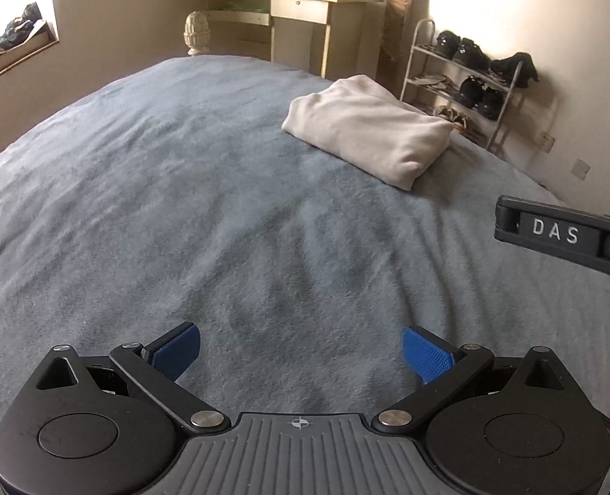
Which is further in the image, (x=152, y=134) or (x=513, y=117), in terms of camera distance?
(x=513, y=117)

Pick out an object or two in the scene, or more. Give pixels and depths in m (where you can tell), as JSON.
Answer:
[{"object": "window sill", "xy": [20, 56]}, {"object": "grey-blue bed cover", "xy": [173, 211], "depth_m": 0.390}, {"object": "cream garment", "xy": [368, 128], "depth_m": 0.456}]

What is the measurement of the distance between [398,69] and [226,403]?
4.963 ft

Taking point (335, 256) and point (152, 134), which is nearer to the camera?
point (335, 256)

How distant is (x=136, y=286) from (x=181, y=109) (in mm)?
414

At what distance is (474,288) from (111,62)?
5.303ft

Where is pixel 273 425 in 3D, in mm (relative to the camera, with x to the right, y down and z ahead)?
(-7, 38, 60)

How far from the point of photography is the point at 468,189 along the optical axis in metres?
0.476

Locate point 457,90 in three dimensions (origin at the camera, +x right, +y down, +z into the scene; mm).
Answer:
(710, -734, 1231)

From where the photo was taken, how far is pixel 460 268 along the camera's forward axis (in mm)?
359

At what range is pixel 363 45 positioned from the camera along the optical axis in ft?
4.287

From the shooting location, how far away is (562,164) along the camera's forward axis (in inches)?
44.46

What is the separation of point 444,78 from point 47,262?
160.3 centimetres

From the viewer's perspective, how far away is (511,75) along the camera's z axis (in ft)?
3.041

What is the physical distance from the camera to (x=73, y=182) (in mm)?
418

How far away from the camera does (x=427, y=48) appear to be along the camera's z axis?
1.128 m

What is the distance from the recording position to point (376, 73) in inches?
53.89

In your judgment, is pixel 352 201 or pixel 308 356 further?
pixel 352 201
